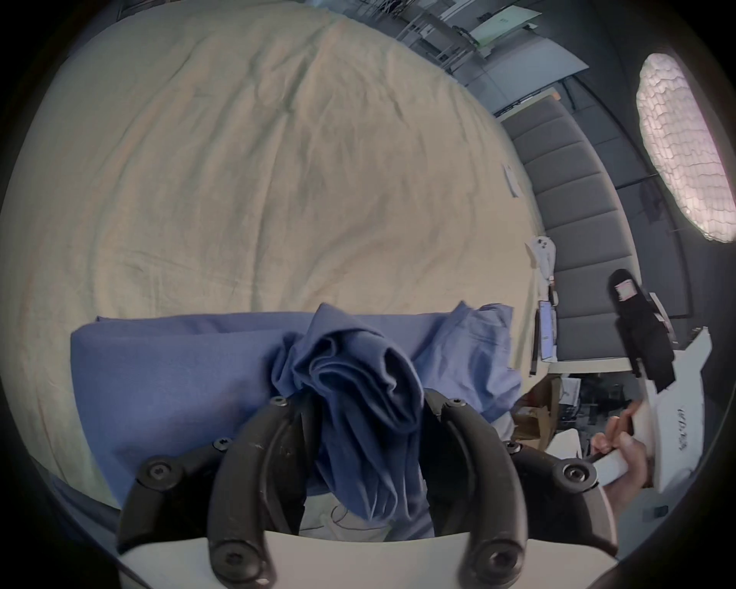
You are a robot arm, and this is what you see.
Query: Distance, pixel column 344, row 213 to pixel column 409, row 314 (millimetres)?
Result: 107 millimetres
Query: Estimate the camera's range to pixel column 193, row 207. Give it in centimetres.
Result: 11.0 centimetres
